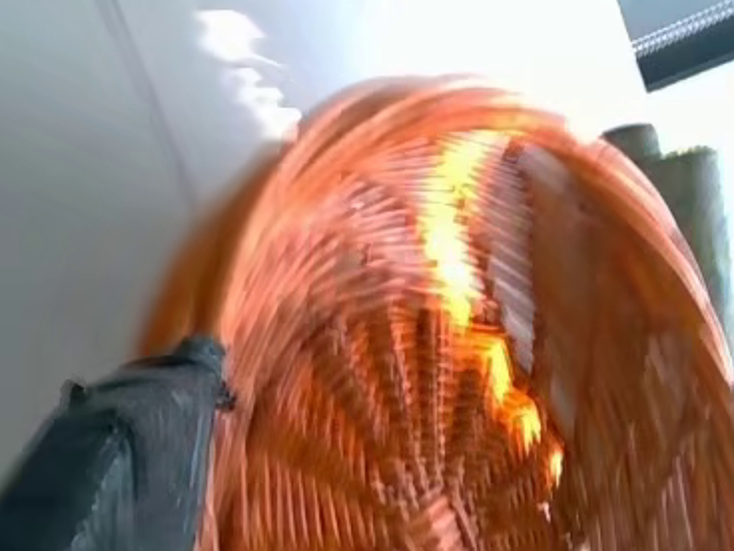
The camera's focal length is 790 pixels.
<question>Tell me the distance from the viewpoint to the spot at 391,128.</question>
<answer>19.8 centimetres</answer>
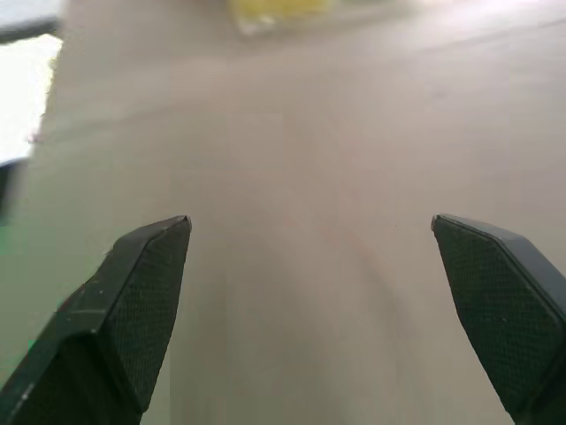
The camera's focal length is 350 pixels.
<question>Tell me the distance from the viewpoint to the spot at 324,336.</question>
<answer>13.0 centimetres</answer>
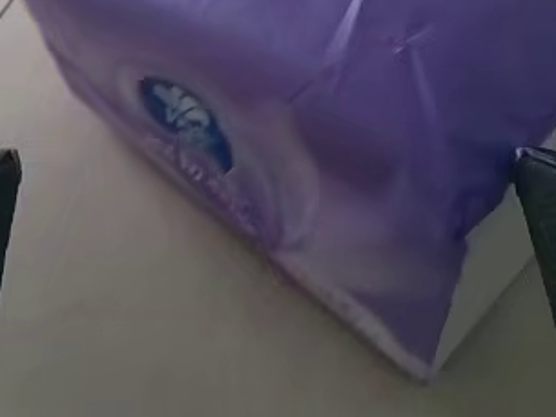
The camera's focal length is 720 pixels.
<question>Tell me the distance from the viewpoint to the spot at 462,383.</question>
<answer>14.8 centimetres</answer>
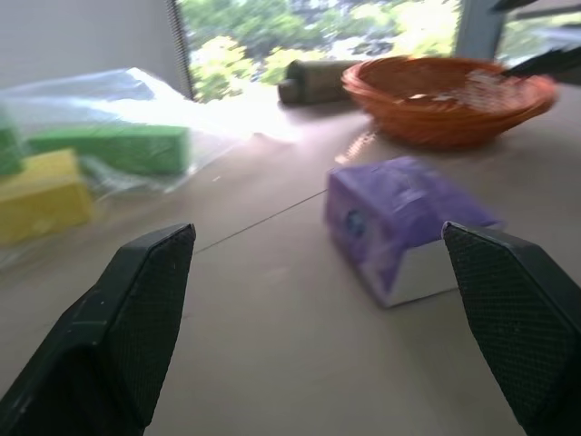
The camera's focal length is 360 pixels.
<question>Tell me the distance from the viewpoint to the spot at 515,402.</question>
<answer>7.0 centimetres</answer>
